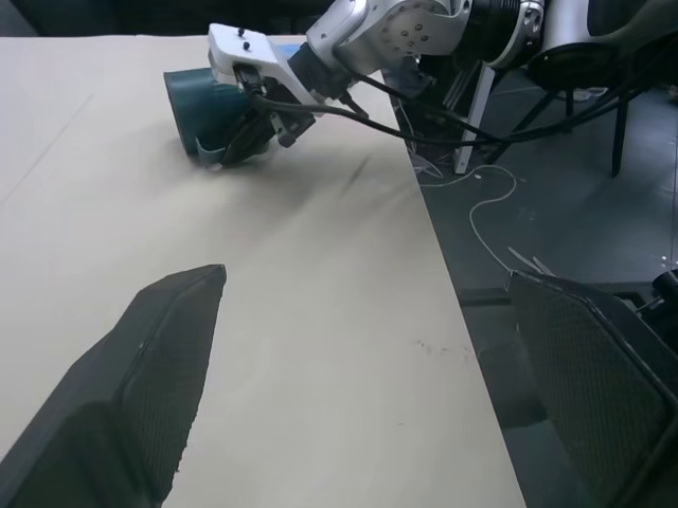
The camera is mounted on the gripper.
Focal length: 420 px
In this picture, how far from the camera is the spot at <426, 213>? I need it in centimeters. Around 39cm
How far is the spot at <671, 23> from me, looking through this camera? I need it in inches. Around 11in
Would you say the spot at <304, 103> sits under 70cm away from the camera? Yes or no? Yes
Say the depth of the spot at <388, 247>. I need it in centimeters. Around 35cm
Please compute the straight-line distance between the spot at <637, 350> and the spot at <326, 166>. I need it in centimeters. Around 39cm
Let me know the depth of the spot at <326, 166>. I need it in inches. Around 17in
